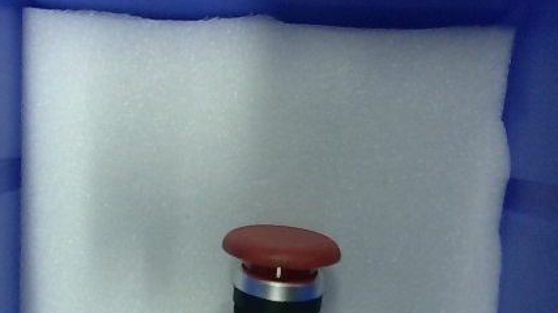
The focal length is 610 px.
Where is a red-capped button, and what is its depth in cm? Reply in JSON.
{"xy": [276, 253], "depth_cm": 18.5}
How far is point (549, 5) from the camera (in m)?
0.187
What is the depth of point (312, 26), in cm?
21.0
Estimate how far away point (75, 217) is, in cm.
22.0
